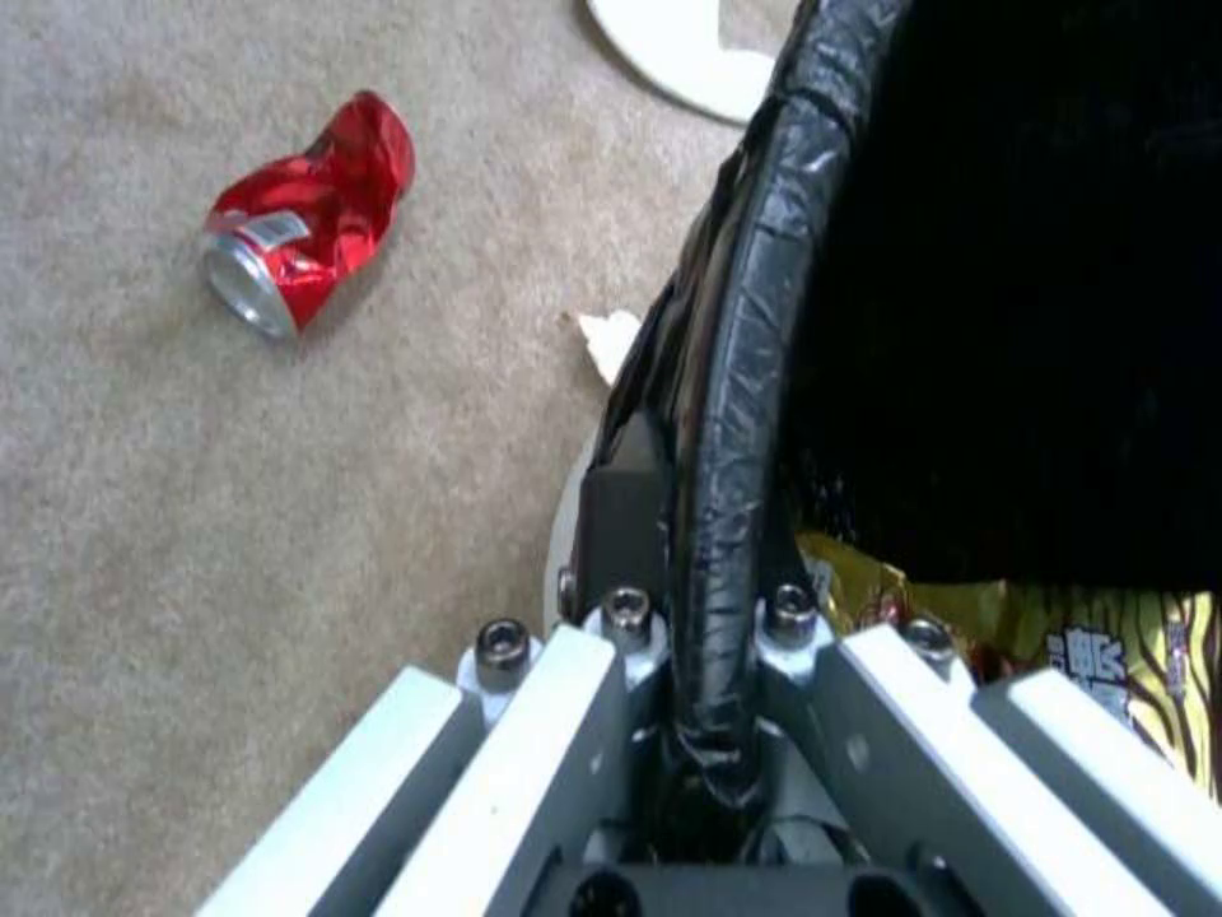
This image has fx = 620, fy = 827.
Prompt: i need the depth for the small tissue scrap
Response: 44.4 cm

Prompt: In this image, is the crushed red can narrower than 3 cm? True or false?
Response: false

